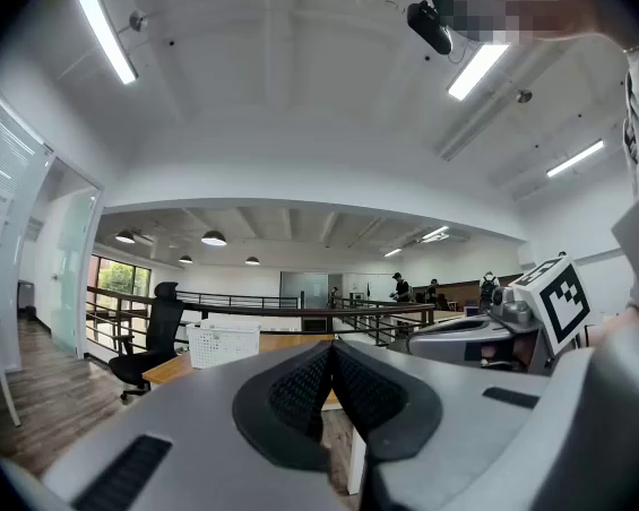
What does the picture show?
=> It shows a wide-angle view over a gripper into a bright, white-walled office space with a table, a basket, a chair and railings.
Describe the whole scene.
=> A grey gripper with black fingers fills the foreground, and a second similar device with a black-and-white marker is at the right. Beyond them are a wooden table with a white basket, a black office chair and dark railings. The room has white walls and a white ceiling, with glass doors on the left and a few people in the background.
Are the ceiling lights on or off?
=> The ceiling lights are on.
Depth reading at the surface at (209, 164)? In metres, please. Digits only.
=> 1.86
I'd like to know which is nearer the camera: the basket at pixel (224, 344) or the surface at (337, 136).
=> basket at pixel (224, 344)
